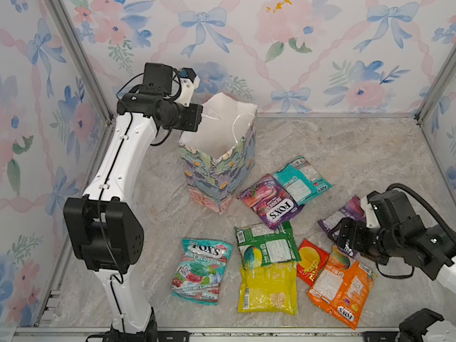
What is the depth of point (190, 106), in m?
0.775
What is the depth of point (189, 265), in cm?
84.1
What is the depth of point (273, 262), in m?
0.858
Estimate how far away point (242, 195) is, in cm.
98.5
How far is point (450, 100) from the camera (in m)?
1.115
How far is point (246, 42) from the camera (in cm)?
104.4
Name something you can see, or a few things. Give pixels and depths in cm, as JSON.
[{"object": "teal red Fox's candy bag", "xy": [202, 267], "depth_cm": 84.5}, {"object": "pink berry candy bag", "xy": [267, 198], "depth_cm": 97.6}, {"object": "teal mint candy bag", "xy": [301, 179], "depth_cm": 102.5}, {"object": "green lime candy bag", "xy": [260, 245], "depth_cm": 87.8}]
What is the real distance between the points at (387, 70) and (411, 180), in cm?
38.0
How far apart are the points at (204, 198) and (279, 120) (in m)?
0.444
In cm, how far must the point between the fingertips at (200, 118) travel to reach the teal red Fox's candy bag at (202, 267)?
38.6
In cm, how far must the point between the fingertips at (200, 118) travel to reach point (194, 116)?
11.0
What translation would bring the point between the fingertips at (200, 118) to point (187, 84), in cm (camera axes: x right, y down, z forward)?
-1.9, -7.4, -9.2
